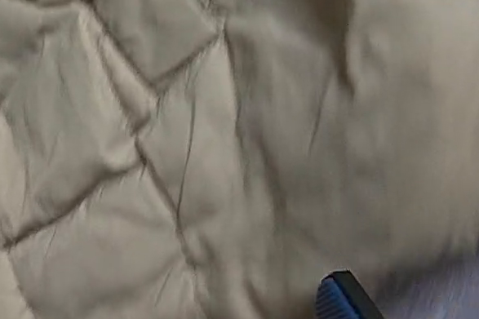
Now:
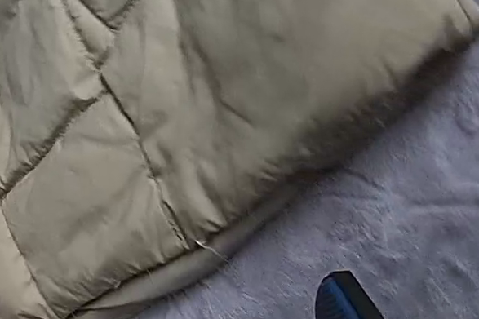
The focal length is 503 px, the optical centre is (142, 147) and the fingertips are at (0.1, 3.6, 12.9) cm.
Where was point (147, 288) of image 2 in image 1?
out of view
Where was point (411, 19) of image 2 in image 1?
out of view
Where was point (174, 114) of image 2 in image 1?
[222, 210]
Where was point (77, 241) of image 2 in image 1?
[96, 315]
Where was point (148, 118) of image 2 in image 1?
[192, 207]
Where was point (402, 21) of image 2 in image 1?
out of view
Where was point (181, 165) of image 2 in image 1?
[226, 266]
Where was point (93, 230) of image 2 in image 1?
[116, 308]
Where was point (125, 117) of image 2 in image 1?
[163, 199]
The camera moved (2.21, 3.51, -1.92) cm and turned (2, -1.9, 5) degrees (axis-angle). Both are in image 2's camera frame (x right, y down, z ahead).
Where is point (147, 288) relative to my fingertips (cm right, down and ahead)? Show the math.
Same point in image 1: out of view, so can't triangulate
Depth ≈ 19.5 cm
Right of the camera = (x - centre x) · depth / focal length = (147 - 142) · 19.5 / 503 = 0.2 cm
Down from the camera = (y - centre y) · depth / focal length = (288 - 147) · 19.5 / 503 = 5.5 cm
From the fingertips = (right, down, depth) - fingertips = (0.2, 5.5, 19.5) - (0.1, 3.6, 12.9) = (0.1, 1.9, 6.6) cm
Between the fingers? no
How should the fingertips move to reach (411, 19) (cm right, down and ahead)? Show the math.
Same point in image 1: out of view, so can't triangulate
Depth ≈ 11.1 cm
Right of the camera ≈ 6.8 cm
Down from the camera ≈ -3.2 cm
From the fingertips = (right, down, depth) - fingertips = (6.8, -3.2, 11.1) - (0.1, 3.6, 12.9) = (6.7, -6.8, -1.8) cm
Between the fingers? no
